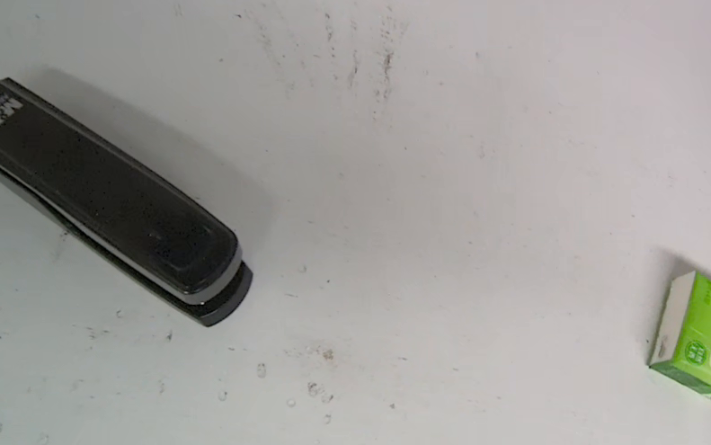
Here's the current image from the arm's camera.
### distance from camera to the point at column 650, row 342 (centimeters)? Answer in JSON.
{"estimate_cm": 30.3}

### How much is the distance from the point at column 684, row 109 to the point at column 650, row 342 (centimeters)? Answer in JSON.
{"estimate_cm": 14.8}

### From this vantage point, how far off is the point at column 684, row 109 (centimeters)? Answer in JSON.
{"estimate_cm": 35.3}

### What's nearer the camera in this picture, the point at column 292, row 41 or the point at column 78, row 349? Answer in JSON.
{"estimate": "point at column 78, row 349"}

### Could you figure out which of the point at column 331, row 424 and the point at column 469, row 151 is farther away? Answer in JSON.
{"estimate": "point at column 469, row 151"}

### how far away is the point at column 292, row 41 from the point at column 408, row 285
[centimeters] Answer in JSON.
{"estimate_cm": 12.4}

### What's the depth to the point at column 408, row 285 (centimeters)? Answer in JSON.
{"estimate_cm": 29.4}

### I need the actual distance from the point at column 331, row 424 to the point at column 469, row 151, not the on-screen one. [centimeters] Answer in JSON.
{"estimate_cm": 14.5}

